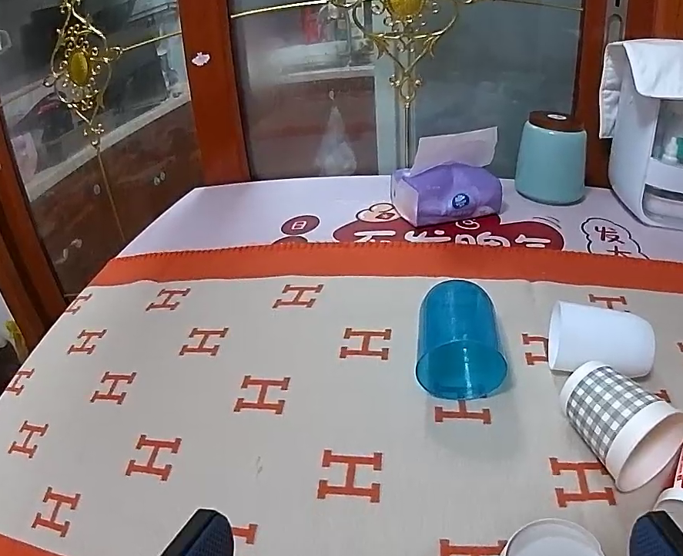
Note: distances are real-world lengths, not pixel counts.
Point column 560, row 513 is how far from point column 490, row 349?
That's roughly 136 millimetres.

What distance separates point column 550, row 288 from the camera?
That's 492 millimetres.

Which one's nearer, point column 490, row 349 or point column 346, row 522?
Point column 346, row 522 is nearer.

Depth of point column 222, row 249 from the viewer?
The camera is 654 millimetres from point column 222, row 249.

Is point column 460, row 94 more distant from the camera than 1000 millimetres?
Nope.

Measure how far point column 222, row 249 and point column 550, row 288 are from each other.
They're about 431 millimetres apart.

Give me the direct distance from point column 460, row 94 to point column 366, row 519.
Just about 718 millimetres.

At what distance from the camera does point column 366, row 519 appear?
290 millimetres.

